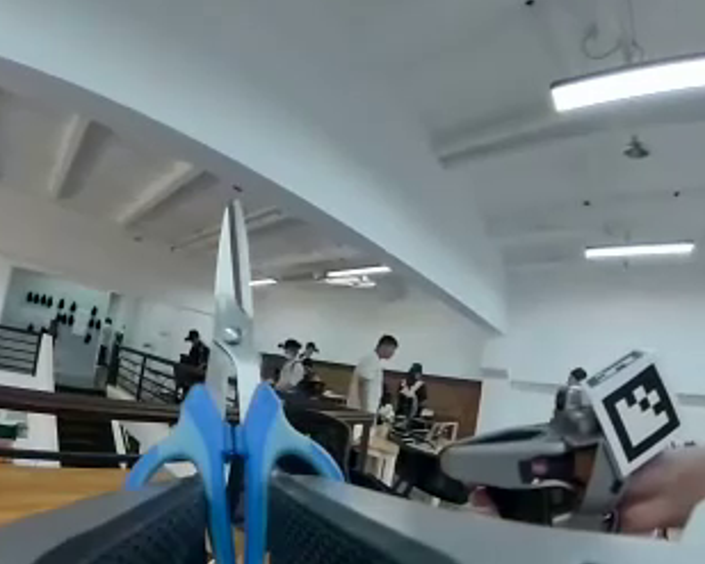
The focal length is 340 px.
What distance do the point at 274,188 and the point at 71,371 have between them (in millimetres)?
6028

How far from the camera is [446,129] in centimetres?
357.3

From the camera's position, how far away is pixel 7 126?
9.197ft

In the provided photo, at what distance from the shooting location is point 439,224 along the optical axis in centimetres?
371.3

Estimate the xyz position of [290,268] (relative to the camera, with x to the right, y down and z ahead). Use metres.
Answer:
(-1.194, -0.283, 6.770)

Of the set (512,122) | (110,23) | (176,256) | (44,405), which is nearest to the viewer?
(44,405)

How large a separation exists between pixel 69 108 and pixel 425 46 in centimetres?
264.2

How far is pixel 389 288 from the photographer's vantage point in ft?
22.542

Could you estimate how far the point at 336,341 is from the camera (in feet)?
22.742

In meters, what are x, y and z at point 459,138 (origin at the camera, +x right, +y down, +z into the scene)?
(1.158, -1.478, 3.624)

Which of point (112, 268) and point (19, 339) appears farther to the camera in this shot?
point (112, 268)

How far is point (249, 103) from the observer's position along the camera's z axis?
1736 millimetres

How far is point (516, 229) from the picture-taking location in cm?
520.2

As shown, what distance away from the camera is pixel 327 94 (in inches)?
92.78

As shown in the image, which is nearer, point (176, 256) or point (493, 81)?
point (493, 81)

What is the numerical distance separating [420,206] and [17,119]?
489.7cm

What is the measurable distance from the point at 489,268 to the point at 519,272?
1205 millimetres

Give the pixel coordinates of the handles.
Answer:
[256,478]
